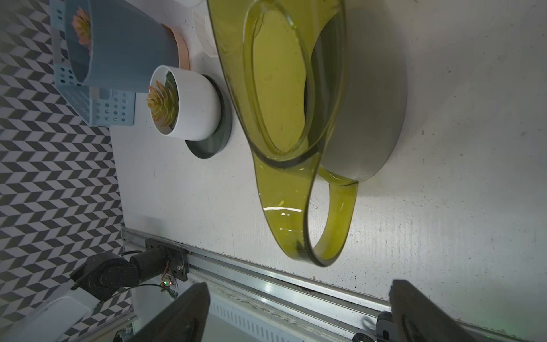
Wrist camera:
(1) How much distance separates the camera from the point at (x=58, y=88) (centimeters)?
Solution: 52.2
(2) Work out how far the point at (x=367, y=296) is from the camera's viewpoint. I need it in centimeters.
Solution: 21.8
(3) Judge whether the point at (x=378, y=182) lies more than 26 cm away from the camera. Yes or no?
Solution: no
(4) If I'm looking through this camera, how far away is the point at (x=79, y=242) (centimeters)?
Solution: 56.2
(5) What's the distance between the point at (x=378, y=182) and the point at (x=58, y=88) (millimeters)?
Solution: 814
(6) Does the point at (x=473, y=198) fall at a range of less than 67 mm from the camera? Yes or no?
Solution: no
